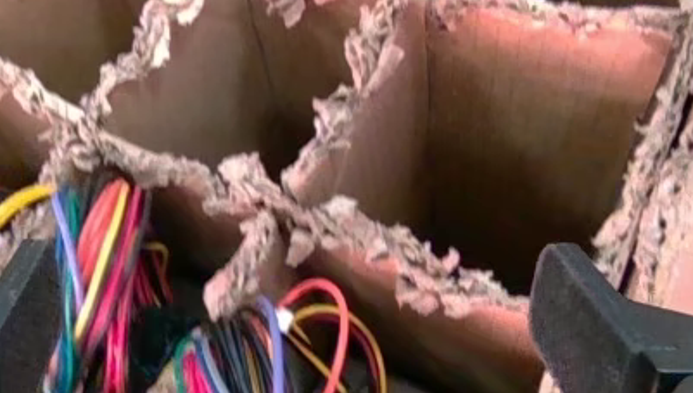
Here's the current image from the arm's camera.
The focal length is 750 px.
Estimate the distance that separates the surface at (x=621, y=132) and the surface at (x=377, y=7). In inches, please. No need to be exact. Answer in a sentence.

distance from the surface at (x=621, y=132) to the surface at (x=377, y=7) is roughly 4 inches

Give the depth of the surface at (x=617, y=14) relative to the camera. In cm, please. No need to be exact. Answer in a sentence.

From where the picture was taken, the surface at (x=617, y=14) is about 23 centimetres away.

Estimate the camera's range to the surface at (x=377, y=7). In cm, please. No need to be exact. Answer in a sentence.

From the viewpoint of this photo, the surface at (x=377, y=7) is 24 centimetres away.

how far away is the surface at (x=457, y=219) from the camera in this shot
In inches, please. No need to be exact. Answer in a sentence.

The surface at (x=457, y=219) has a depth from the camera of 13 inches.

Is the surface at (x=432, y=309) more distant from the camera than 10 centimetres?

Yes

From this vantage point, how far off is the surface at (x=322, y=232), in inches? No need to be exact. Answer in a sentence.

Along the camera's viewing axis, the surface at (x=322, y=232) is 8 inches out.

